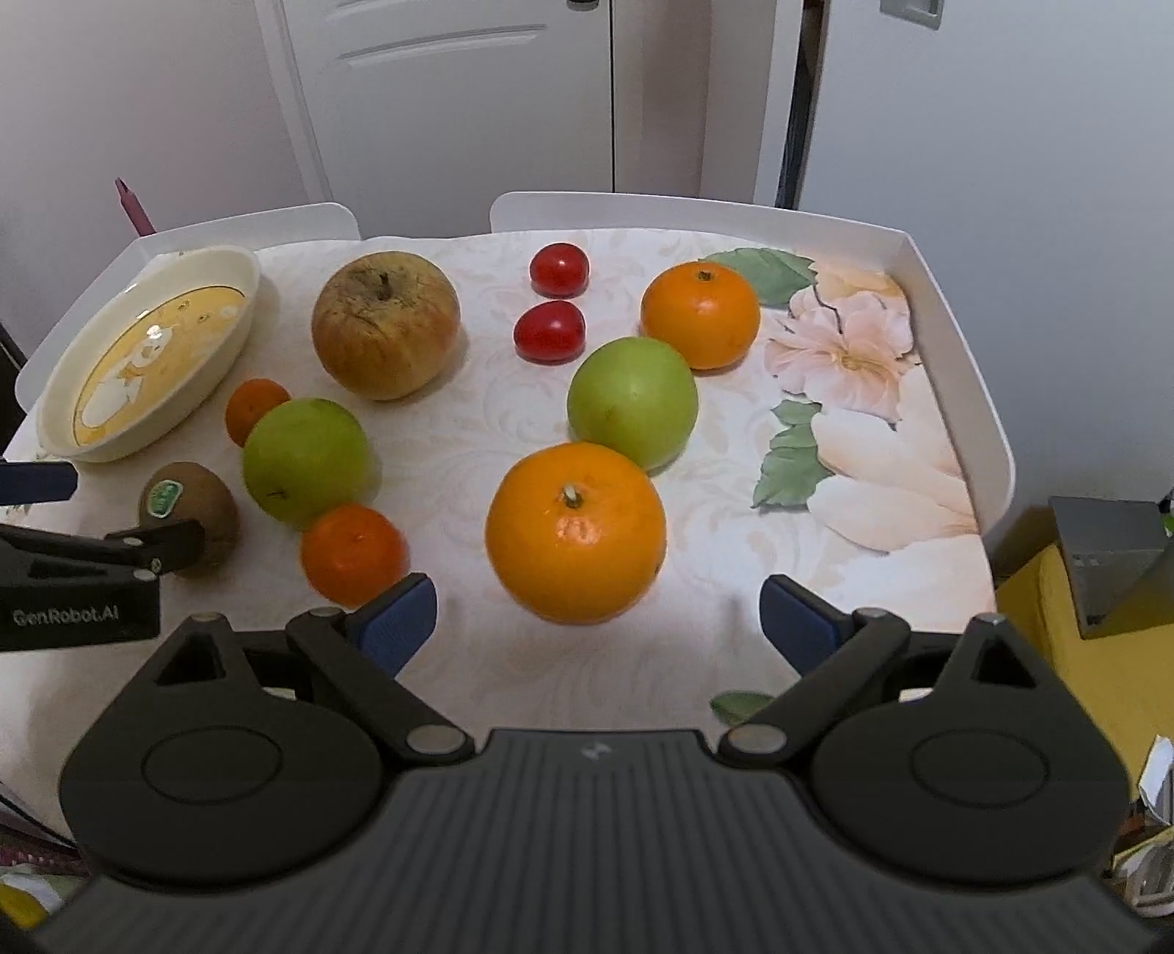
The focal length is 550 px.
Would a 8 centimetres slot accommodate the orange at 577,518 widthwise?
Yep

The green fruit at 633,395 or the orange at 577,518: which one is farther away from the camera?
The green fruit is deeper.

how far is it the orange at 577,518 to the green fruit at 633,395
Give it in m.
Estimated: 0.056 metres.

